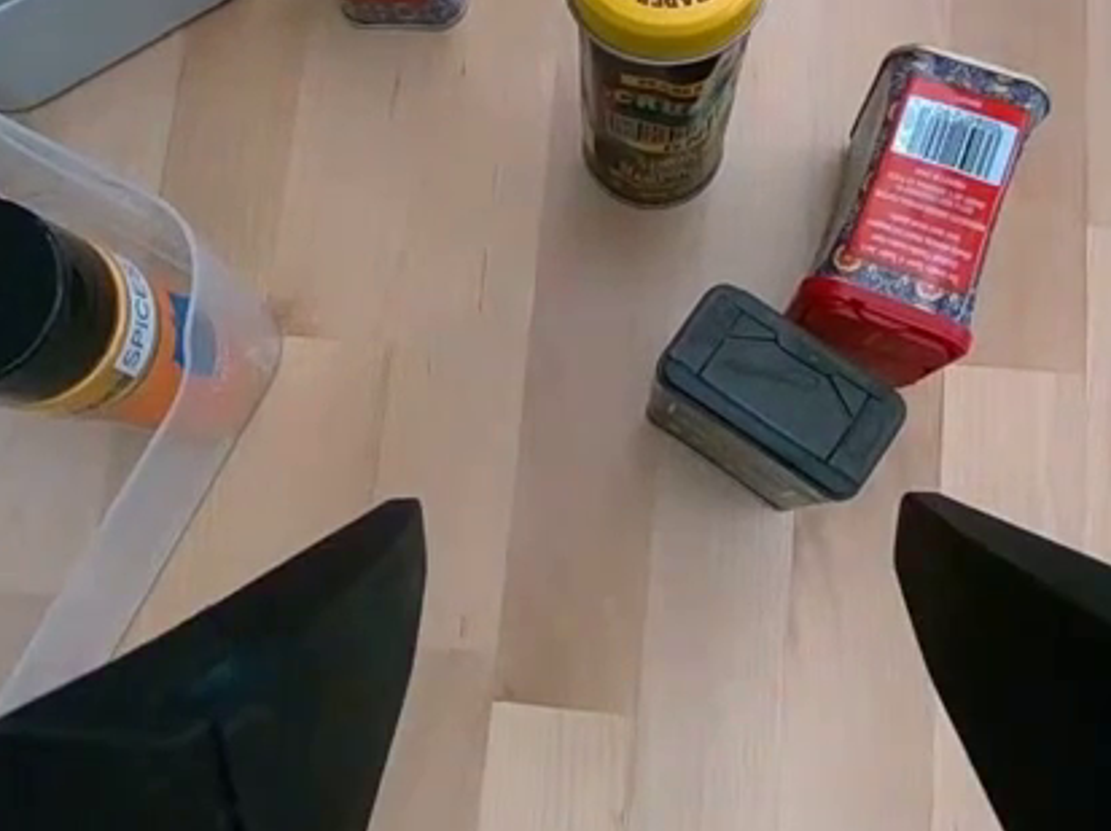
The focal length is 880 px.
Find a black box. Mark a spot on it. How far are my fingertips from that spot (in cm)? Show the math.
Where the fingertips would meet: pixel (658, 537), depth ≈ 10.9 cm
Black box: pixel (776, 396), depth ≈ 21.5 cm
Forward = object depth − fingertip depth = 21.5 − 10.9 = 10.6 cm
Right of the fingertips ≈ 3.9 cm
Down from the fingertips ≈ -1.7 cm
Distance = √(forward² + right² + down²) = √(10.6² + 3.9² + (-1.7)²) = 11.4 cm
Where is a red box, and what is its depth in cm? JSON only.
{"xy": [921, 189], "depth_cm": 23.5}
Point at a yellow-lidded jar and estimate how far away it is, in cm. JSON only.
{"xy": [665, 41], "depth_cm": 20.6}
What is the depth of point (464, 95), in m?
0.320
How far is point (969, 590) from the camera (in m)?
0.090
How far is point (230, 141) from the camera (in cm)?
32.1
